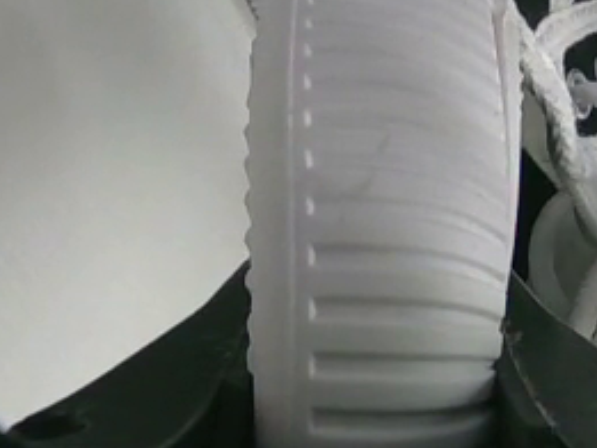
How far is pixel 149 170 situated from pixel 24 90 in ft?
0.217

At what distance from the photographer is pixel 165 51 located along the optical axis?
0.383m

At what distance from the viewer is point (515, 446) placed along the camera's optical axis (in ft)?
0.240

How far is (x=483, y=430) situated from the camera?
88mm

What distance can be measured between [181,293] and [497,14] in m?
0.279

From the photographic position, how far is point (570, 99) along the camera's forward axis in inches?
5.83

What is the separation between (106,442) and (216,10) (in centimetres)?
36.9

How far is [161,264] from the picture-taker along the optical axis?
0.361 metres

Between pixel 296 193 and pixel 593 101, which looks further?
pixel 593 101

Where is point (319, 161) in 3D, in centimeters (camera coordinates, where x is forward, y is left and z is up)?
(9.0, -0.2, 0.6)

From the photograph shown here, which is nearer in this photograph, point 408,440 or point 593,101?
point 408,440

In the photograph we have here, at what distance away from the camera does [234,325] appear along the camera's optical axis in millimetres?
104

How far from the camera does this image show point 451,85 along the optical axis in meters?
0.096

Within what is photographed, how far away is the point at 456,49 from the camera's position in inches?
3.87

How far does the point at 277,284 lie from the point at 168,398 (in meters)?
0.015

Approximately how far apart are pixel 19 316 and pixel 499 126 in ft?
0.769

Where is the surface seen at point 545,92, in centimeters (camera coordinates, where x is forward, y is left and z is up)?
(14.3, -4.1, 2.2)

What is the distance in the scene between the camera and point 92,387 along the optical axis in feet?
0.289

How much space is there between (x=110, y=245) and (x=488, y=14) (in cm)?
25.5

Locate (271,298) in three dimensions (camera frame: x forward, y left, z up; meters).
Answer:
(0.089, 0.003, -0.007)
